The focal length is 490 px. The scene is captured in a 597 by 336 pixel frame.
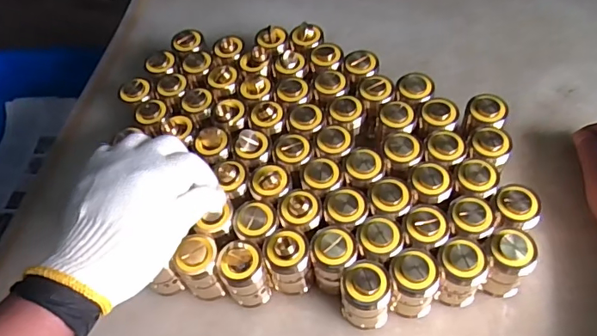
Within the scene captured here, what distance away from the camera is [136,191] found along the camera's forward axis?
0.345m

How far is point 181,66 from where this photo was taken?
21.44 inches

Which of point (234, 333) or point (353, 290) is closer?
point (353, 290)

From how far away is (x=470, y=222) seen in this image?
0.400 metres

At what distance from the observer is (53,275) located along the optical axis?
321 millimetres

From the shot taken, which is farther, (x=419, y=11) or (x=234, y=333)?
(x=419, y=11)

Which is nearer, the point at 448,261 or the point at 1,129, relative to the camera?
the point at 448,261

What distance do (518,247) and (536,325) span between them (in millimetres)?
77

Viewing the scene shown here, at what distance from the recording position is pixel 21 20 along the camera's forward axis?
2.282m

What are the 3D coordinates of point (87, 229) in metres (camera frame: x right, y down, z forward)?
(-0.147, 0.042, 0.338)

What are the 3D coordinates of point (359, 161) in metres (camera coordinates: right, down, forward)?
(0.055, -0.005, 0.437)

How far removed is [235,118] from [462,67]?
0.892 feet

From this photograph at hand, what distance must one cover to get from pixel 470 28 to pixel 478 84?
0.294ft

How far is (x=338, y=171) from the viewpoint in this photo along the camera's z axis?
43.7 cm

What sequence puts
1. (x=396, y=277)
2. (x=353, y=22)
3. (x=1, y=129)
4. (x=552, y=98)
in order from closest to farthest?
(x=396, y=277), (x=552, y=98), (x=353, y=22), (x=1, y=129)

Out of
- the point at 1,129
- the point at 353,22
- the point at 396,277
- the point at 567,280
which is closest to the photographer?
the point at 396,277

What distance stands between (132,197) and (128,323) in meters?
0.158

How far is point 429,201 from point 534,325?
132 millimetres

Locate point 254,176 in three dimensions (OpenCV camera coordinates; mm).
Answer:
(-41, 8, 445)

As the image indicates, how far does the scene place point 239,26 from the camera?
659 mm

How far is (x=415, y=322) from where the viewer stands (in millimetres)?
416

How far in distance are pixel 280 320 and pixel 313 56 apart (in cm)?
27.2

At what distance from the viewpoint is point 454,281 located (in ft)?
1.287
